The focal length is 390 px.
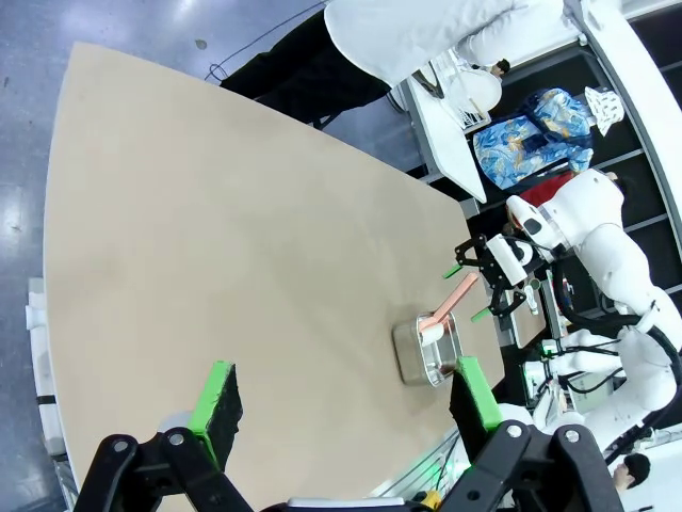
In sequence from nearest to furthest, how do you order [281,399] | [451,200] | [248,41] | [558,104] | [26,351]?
[281,399], [26,351], [451,200], [558,104], [248,41]

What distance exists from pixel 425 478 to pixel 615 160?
4.007 m

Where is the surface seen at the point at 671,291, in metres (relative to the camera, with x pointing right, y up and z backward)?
(3.444, -0.310, -2.941)

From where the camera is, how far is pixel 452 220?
1.122 meters

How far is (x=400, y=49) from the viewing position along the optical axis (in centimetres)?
82.6

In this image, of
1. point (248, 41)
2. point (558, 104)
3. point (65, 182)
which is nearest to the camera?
point (65, 182)

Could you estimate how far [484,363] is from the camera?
3.297 ft

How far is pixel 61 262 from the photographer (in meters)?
0.270

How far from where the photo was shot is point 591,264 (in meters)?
0.519

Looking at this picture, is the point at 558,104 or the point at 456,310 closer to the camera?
the point at 456,310

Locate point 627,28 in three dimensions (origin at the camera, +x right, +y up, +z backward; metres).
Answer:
(3.321, 2.701, -2.958)

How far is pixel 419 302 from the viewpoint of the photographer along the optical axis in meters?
0.772

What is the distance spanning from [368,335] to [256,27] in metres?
2.217

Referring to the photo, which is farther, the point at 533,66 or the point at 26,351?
the point at 533,66

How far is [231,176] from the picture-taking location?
465mm

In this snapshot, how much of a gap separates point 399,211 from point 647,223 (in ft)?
12.691

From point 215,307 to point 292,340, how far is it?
0.115 m

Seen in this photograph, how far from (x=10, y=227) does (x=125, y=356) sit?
914 millimetres

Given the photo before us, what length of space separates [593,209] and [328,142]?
466 millimetres

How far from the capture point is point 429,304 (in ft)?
2.666

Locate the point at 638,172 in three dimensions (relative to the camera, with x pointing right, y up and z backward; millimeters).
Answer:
(3150, 944, -3136)

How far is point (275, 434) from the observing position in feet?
1.307

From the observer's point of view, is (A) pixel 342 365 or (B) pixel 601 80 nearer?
(A) pixel 342 365
